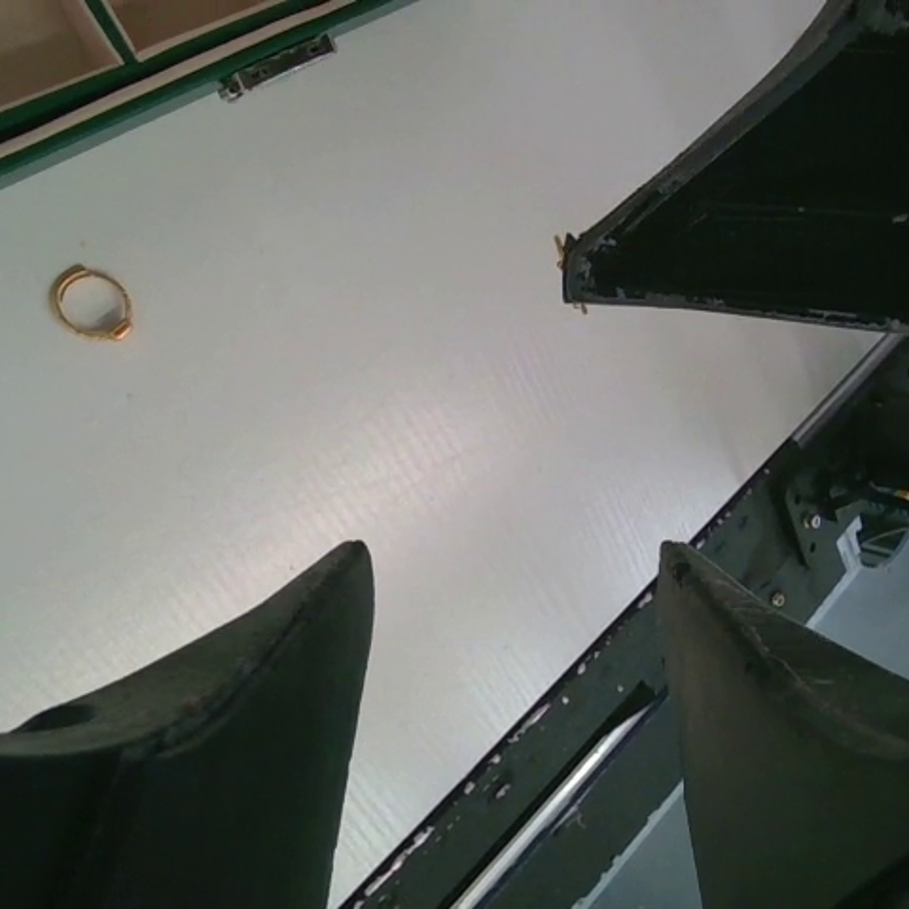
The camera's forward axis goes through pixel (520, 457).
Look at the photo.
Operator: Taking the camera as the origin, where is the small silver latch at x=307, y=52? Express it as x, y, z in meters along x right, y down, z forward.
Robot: [-0.064, -0.122, 0.243]
